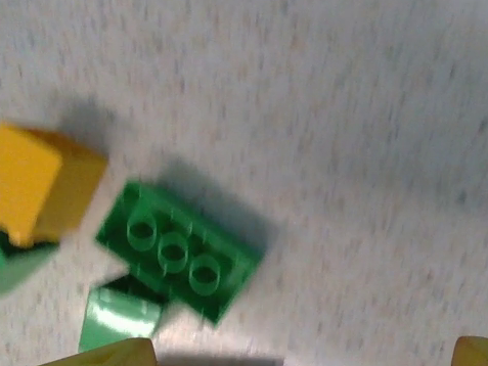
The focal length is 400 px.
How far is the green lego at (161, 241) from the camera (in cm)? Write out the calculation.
Real size ≈ 6.3 cm
Edge pixels: (113, 208), (238, 294)
Size in the image = √((238 − 113)² + (294 − 208)²) = 152 px
Depth = focal length × real size / size in the image = 400 × 6.3 / 152 = 16.6 cm
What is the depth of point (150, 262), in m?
0.169
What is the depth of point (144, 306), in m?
0.157
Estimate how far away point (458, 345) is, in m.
0.090
